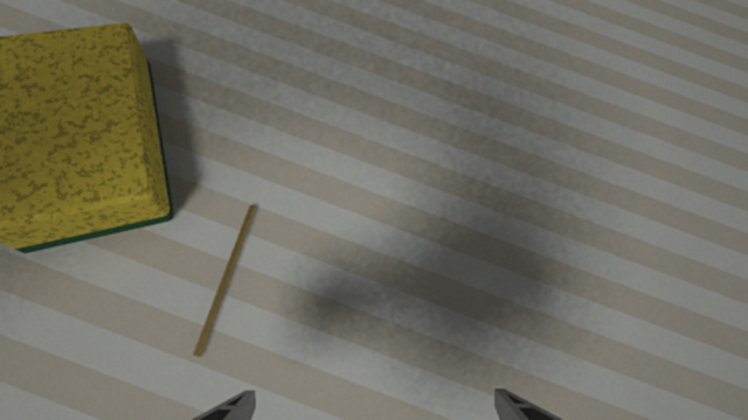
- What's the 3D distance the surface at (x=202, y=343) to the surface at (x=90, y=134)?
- 10.5 cm
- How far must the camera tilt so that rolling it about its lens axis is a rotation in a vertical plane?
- 65°
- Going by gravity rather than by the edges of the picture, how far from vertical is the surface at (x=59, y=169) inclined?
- 90°
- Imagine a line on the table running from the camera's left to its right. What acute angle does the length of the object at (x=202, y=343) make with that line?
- 78°
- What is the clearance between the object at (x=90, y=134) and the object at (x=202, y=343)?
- 3.3 cm
